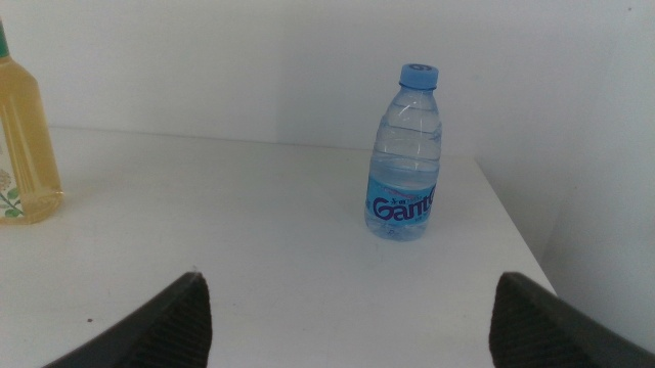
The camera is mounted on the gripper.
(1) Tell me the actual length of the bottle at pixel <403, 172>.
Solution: About 16.1 cm
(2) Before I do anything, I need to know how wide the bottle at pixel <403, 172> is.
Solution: About 6.0 cm
